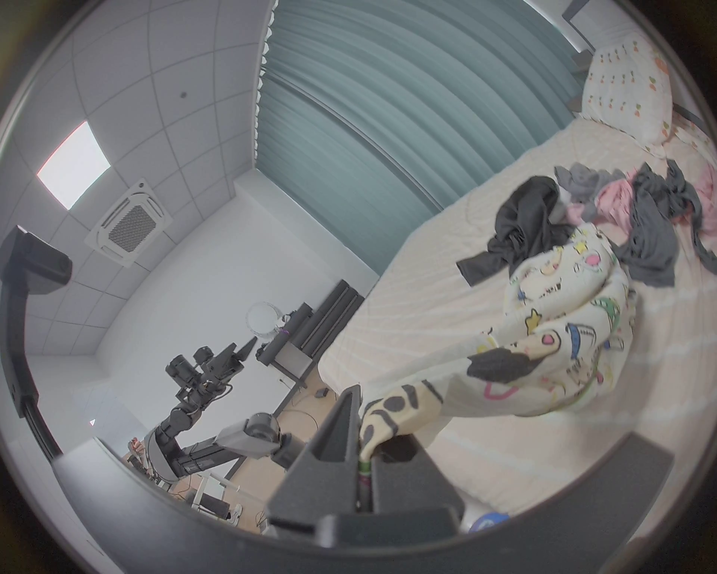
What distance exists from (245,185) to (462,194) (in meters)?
3.059

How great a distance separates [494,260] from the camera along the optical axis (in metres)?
0.481

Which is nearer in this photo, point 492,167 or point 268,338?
point 492,167

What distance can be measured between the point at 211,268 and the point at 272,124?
2.229 meters

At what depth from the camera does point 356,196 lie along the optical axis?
7.031 feet

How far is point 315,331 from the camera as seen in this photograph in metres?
2.632

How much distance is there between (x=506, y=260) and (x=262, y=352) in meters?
2.660

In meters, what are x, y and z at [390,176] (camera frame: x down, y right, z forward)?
(-1.076, 0.314, 1.720)

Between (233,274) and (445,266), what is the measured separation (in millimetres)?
2948

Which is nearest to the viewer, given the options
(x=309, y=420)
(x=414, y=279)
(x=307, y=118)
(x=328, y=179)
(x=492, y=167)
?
(x=414, y=279)

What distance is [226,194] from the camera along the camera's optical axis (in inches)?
103.73

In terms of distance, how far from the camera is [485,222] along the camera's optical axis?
698mm

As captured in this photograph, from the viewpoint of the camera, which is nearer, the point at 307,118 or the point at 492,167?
the point at 492,167

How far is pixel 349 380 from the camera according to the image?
0.737 metres

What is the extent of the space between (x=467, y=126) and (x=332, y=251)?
2.340m

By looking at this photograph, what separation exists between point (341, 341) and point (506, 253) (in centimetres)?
99.8

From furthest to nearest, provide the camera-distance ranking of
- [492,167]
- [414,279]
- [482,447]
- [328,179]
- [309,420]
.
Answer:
[328,179] → [309,420] → [492,167] → [414,279] → [482,447]

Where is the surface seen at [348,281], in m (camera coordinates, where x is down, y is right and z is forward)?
(-0.093, -0.148, 2.951)

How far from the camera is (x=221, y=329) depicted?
243.6cm

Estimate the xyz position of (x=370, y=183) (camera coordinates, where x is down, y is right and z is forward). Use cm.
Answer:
(-110.1, 13.2, 190.6)

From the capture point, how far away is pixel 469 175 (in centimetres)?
126.8

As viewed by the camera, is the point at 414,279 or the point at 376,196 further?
the point at 376,196

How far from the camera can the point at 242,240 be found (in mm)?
2785
